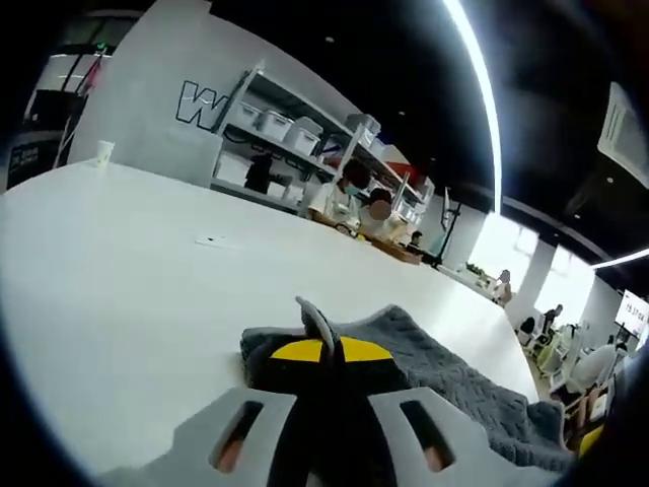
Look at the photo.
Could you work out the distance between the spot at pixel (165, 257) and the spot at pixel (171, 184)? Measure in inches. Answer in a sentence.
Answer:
From the spot at pixel (165, 257) to the spot at pixel (171, 184) it is 21.8 inches.
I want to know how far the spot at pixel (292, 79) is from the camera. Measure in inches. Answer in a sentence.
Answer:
Looking through the camera, the spot at pixel (292, 79) is about 86.0 inches away.
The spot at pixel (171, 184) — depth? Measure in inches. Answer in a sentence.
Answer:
Relative to the camera, the spot at pixel (171, 184) sits at a depth of 22.8 inches.
